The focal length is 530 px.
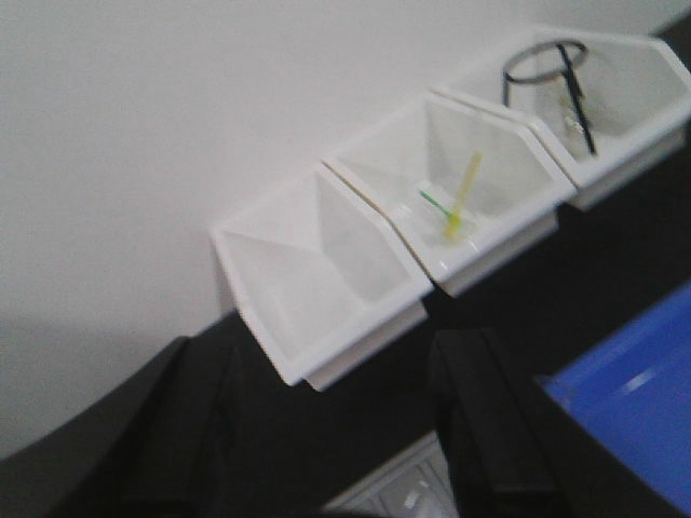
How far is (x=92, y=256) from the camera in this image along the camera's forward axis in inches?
23.41

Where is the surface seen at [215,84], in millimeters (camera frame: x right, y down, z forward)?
(-122, -160, 566)

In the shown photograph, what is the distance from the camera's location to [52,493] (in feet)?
0.198

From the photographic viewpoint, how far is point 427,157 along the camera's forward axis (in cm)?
67.6

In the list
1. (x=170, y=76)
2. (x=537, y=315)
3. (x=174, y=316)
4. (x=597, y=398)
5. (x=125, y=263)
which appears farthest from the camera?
(x=174, y=316)

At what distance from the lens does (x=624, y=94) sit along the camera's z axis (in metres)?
0.572

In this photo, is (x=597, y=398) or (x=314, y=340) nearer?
(x=597, y=398)

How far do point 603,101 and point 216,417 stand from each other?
25.09 inches

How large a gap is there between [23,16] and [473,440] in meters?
0.552

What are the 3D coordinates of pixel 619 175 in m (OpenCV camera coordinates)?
(0.287, -0.059, 0.530)

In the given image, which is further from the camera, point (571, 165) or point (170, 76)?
point (170, 76)

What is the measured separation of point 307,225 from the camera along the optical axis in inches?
25.98

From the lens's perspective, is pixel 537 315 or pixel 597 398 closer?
pixel 597 398

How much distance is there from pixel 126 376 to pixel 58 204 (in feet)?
0.793

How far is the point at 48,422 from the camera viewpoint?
2.170 feet

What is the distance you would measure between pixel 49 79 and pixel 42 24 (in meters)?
0.049

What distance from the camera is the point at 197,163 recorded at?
59.4 cm

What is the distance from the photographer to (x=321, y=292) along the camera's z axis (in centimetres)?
62.2

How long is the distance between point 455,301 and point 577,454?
46.3 cm

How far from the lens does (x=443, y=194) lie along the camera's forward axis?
66.1 cm

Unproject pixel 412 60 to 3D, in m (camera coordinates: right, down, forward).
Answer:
(0.099, -0.208, 0.636)

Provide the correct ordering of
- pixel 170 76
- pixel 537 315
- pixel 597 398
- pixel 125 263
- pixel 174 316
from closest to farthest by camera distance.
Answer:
pixel 597 398, pixel 537 315, pixel 170 76, pixel 125 263, pixel 174 316

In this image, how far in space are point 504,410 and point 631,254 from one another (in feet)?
1.521
